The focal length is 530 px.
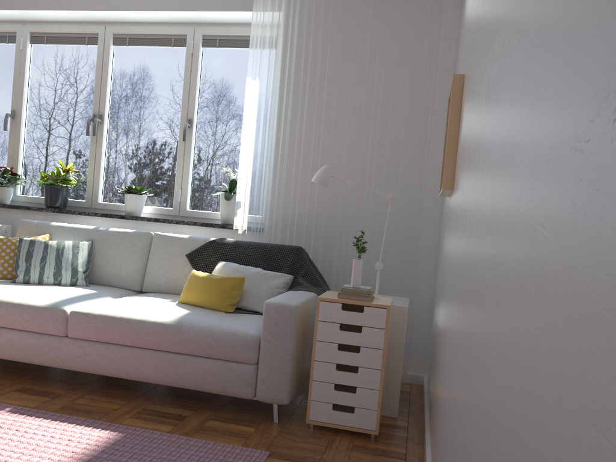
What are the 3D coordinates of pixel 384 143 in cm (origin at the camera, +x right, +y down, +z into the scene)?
(50, -63, 349)

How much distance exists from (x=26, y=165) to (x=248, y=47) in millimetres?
2116

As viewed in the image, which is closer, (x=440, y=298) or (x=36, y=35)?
(x=440, y=298)

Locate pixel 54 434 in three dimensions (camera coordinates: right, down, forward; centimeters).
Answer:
(-107, 82, 225)

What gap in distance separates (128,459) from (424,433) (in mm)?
1383

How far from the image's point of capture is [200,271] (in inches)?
124

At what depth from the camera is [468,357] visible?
3.82 ft

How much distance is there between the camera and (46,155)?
4401 millimetres

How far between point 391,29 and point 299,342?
83.7 inches

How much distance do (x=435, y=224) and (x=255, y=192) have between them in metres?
1.24

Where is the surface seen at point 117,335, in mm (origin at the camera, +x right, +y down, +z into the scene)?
(-974, 489, 2728)

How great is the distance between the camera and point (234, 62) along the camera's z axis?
406 centimetres

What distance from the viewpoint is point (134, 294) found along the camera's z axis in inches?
137

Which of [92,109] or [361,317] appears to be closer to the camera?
[361,317]

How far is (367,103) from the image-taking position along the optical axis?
3511mm

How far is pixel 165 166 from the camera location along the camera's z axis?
4.18 m

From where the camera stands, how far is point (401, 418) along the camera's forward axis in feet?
9.33

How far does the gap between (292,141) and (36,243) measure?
5.84ft

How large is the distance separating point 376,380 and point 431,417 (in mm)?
295

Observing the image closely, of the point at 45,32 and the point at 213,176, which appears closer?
the point at 213,176

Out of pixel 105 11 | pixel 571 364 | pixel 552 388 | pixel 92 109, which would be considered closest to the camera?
pixel 571 364

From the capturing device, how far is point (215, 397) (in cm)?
290

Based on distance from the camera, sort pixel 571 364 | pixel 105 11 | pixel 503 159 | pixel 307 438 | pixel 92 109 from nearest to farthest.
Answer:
1. pixel 571 364
2. pixel 503 159
3. pixel 307 438
4. pixel 105 11
5. pixel 92 109
